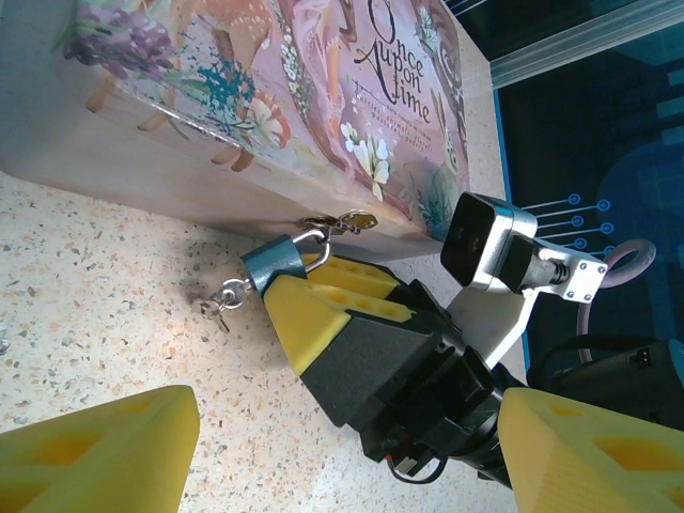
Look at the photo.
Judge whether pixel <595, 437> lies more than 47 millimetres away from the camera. Yes.
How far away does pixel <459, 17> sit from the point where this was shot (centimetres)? 62.7 centimetres.
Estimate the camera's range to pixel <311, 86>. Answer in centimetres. 15.7 centimetres.
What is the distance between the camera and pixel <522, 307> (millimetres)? 193 millimetres.
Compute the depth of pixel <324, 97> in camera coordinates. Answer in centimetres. 16.2 centimetres.
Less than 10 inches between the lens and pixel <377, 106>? Yes.
